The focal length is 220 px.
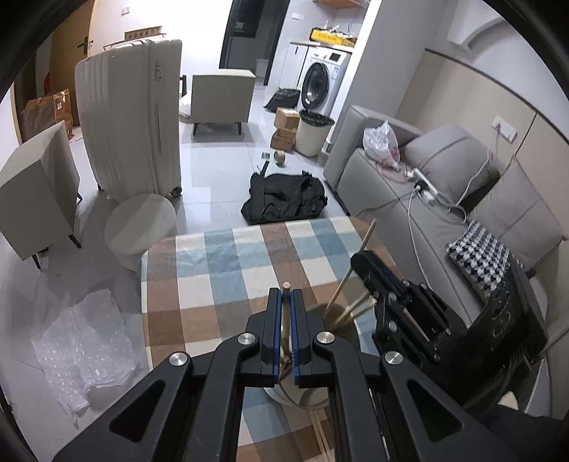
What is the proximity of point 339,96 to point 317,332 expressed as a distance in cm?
173.3

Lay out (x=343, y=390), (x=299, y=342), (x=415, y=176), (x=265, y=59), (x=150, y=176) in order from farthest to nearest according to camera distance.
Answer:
(x=265, y=59) > (x=415, y=176) > (x=150, y=176) > (x=299, y=342) > (x=343, y=390)

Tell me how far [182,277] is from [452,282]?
2.516 ft

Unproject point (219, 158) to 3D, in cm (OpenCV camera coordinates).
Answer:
(-39.9, -52.7, 126.0)

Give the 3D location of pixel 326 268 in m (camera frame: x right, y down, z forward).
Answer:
(0.093, 0.056, 0.472)

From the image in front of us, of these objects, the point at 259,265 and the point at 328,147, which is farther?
the point at 328,147

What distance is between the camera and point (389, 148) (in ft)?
2.873

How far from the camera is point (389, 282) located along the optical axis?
15.4cm

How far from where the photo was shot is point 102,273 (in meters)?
0.631

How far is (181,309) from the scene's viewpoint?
0.341 metres

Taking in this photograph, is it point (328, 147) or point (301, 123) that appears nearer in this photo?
point (301, 123)

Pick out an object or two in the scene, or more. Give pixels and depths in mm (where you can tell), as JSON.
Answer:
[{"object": "white holder cup", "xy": [302, 399], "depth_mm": 196}, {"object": "wooden chopstick", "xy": [286, 306]}, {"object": "checked tablecloth", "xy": [228, 270], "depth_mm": 413}]

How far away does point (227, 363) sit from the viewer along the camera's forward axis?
0.208 ft

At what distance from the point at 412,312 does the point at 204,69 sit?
275.0cm

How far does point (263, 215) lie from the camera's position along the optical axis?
906mm

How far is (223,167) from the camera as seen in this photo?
3.957 ft

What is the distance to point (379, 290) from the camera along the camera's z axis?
5.91 inches

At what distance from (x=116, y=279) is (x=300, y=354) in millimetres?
857
